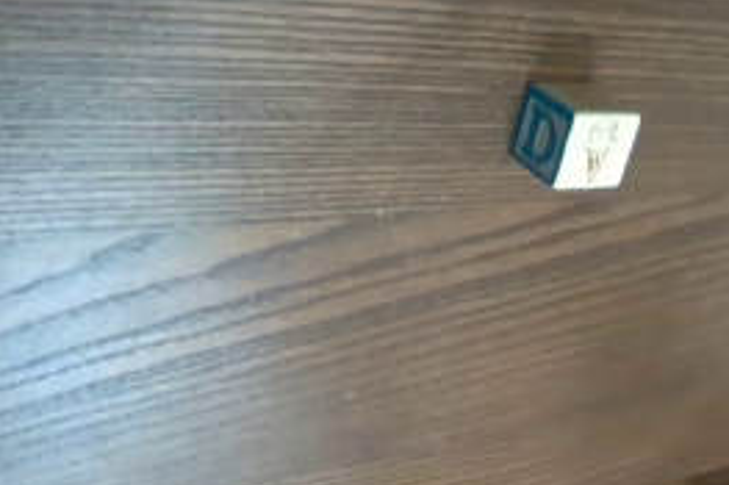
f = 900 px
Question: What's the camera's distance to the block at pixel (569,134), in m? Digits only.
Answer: 0.306

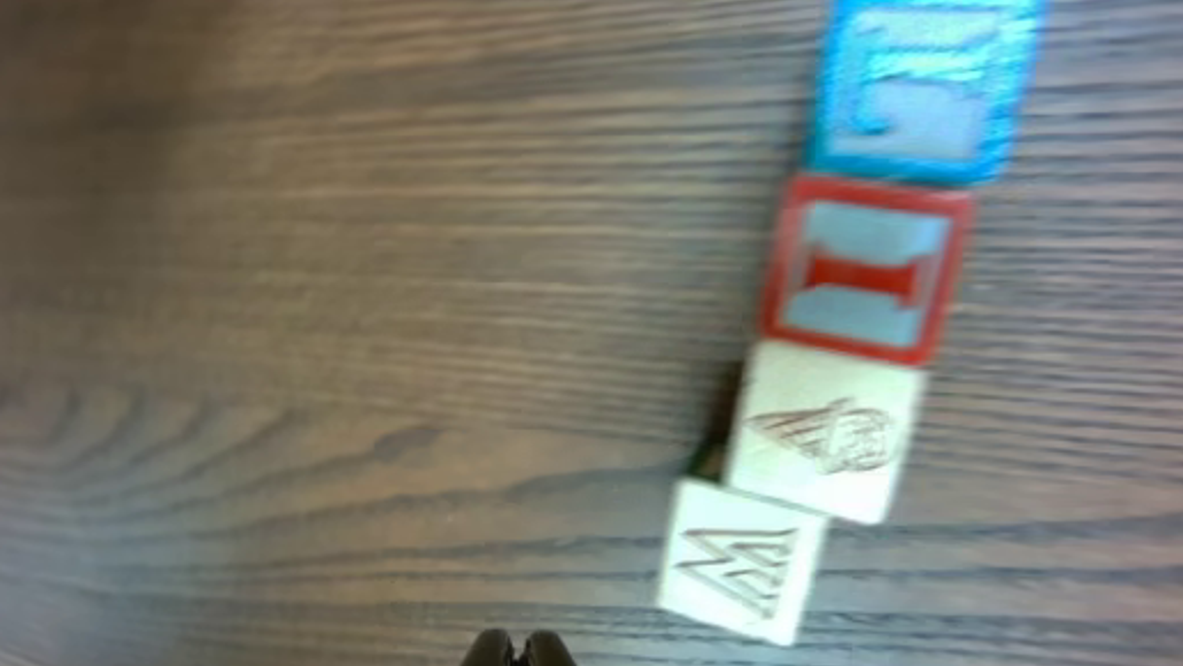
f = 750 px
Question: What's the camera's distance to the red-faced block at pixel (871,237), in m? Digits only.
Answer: 0.127

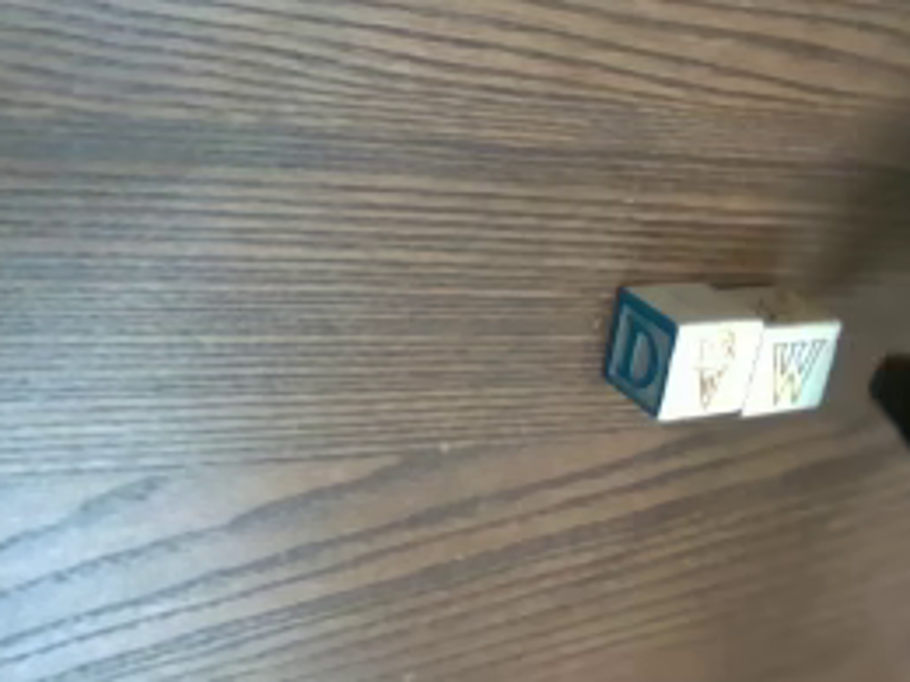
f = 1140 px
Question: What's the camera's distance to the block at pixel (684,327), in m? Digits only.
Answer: 0.306

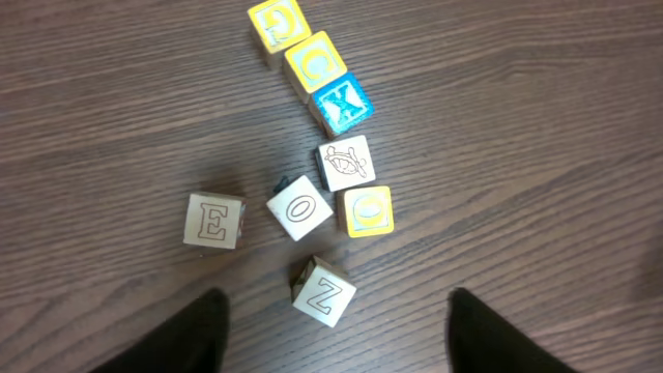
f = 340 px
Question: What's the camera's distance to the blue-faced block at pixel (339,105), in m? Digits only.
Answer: 0.206

